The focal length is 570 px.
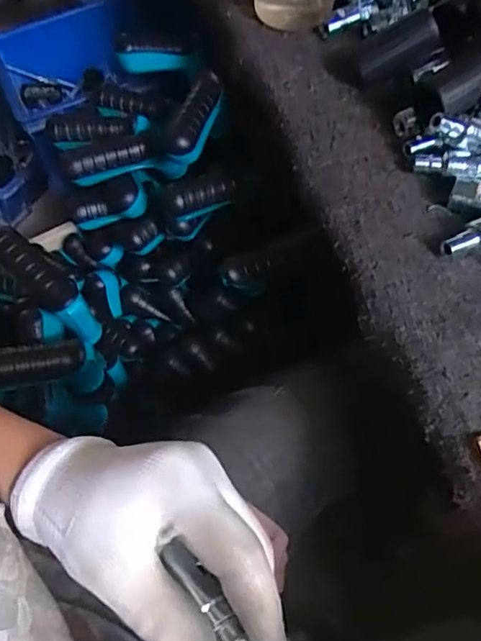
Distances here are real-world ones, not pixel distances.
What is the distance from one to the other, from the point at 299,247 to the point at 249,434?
168 millimetres

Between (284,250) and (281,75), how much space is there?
14.4cm

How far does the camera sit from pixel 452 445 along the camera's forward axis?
31.4cm

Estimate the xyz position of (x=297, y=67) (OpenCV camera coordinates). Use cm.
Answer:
(4.7, -21.2, 48.5)

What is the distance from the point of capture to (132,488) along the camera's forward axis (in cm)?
23.7

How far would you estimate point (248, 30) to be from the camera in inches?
20.67

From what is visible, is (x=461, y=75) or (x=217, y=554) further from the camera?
(x=461, y=75)

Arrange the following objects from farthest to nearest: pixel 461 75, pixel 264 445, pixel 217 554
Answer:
pixel 264 445
pixel 461 75
pixel 217 554

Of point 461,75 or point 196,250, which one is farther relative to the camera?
point 196,250

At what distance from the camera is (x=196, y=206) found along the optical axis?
56.1 cm

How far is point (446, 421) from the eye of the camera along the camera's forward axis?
12.60 inches

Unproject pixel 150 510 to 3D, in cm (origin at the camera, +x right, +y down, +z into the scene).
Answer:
(-3.8, 8.0, 23.3)

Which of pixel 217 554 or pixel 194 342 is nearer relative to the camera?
pixel 217 554

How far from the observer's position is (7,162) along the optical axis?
4.102ft

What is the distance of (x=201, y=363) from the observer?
664mm

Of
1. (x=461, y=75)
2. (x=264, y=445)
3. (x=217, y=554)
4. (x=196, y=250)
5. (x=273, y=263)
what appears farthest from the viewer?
(x=196, y=250)

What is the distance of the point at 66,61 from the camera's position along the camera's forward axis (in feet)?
3.473

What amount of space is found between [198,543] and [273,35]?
0.448 m

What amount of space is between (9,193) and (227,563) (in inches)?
42.25

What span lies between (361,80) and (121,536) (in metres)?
0.389

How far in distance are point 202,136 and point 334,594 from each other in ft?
1.976

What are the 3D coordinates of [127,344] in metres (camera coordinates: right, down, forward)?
(-0.146, 0.032, 0.715)

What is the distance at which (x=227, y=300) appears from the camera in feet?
2.081
